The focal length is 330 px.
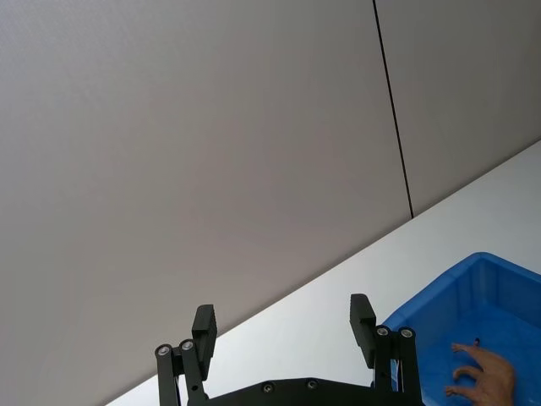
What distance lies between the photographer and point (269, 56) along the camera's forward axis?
0.385m

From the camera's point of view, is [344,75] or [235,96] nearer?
[235,96]

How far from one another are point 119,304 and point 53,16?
303mm

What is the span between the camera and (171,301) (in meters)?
0.417

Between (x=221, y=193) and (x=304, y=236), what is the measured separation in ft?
0.469

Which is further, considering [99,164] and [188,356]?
[99,164]

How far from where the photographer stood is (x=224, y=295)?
1.467ft

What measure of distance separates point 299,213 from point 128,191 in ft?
0.724

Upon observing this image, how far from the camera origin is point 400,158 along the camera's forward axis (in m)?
0.511

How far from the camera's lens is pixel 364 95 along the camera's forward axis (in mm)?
454

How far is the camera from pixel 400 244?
50.9 cm

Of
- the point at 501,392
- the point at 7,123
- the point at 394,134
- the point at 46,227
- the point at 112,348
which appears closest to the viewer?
the point at 501,392

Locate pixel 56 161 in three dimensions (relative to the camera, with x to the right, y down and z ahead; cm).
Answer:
(-21.2, -3.6, 32.5)

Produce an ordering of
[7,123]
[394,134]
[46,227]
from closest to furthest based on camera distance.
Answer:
[7,123], [46,227], [394,134]

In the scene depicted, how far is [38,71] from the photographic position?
0.987 feet

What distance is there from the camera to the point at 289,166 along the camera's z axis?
435mm

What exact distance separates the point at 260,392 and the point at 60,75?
326 millimetres

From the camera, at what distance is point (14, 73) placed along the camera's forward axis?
29.4cm

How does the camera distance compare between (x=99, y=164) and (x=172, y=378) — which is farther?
(x=99, y=164)

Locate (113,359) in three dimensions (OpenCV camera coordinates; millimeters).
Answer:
(-194, 197, 404)

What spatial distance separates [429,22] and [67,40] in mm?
452

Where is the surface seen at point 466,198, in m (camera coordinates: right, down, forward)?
(0.327, 0.001, 0.556)

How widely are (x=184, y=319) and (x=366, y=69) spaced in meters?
0.408
